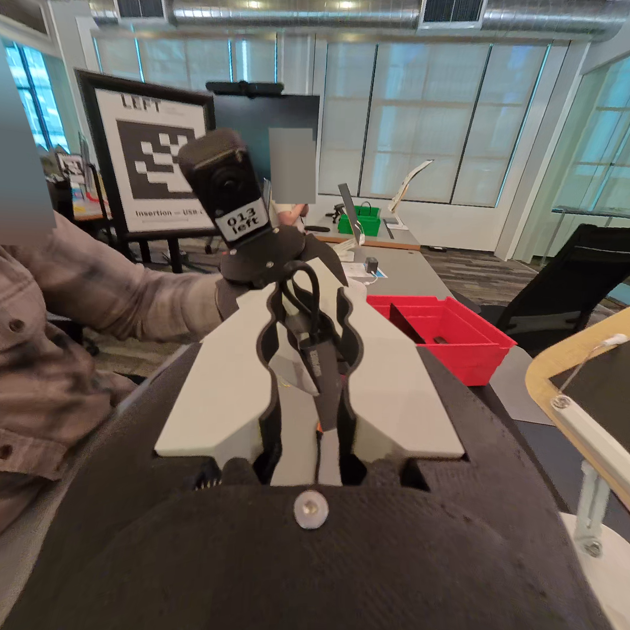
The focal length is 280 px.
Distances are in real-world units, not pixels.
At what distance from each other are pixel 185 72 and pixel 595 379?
6.066 metres

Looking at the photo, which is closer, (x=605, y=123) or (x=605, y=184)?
(x=605, y=123)

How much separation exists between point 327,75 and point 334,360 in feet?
17.905

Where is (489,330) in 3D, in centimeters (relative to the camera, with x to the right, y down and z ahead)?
(33.4, 3.0, 54.4)

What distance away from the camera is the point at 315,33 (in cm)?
374.3

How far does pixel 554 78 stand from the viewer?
3876mm

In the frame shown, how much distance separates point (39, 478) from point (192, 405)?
15.53 inches

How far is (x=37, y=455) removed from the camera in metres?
0.285

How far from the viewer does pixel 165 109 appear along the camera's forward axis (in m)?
0.597

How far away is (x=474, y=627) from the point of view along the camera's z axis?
0.038m

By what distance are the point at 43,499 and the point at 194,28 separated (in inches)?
214.40

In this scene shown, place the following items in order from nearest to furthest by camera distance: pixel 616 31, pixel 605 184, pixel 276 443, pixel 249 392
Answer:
pixel 249 392 < pixel 276 443 < pixel 616 31 < pixel 605 184

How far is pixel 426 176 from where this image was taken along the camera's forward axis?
182.23 inches

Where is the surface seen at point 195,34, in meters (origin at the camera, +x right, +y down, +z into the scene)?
(-1.753, -4.134, 4.132)

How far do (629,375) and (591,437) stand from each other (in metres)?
0.073

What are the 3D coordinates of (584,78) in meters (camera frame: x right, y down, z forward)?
(3.411, -2.996, 3.631)

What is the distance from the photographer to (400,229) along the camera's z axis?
2303mm

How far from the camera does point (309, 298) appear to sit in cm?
19.1

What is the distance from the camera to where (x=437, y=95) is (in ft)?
13.691

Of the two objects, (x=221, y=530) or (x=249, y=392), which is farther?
(x=249, y=392)

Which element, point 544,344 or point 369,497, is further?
point 544,344

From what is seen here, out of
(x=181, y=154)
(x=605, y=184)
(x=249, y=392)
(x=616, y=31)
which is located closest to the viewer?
(x=249, y=392)

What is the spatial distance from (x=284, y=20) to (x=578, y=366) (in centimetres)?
494.0
